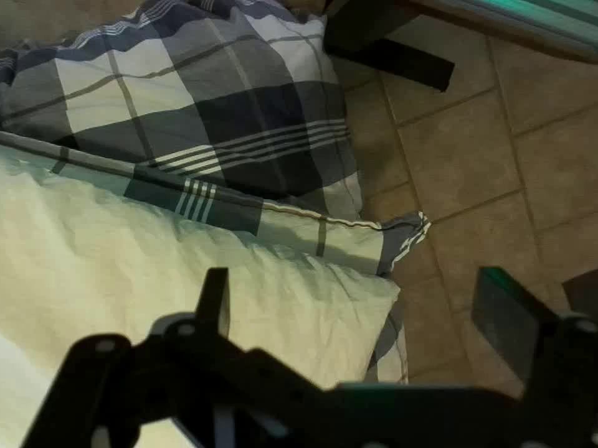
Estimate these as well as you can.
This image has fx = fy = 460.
Input: the depth at the white pillow seen at [53, 268] in millimeters? Leave out the unit.
Output: 381
Input: Which is further off, the point at [418, 415] or the checked pillow seen at [296, 229]?
Output: checked pillow seen at [296, 229]
Input: depth from camera for the point at [319, 89]
Give it in millimeters. Leave out the unit.
Output: 687
Input: how far the white pillow seen at [53, 268] from the checked pillow seen at [296, 229]
Give it in millimeters. Leave out the unit.
Output: 264
Input: depth of the point at [353, 274]
Give it in millimeters. Leave out the unit.
Output: 495
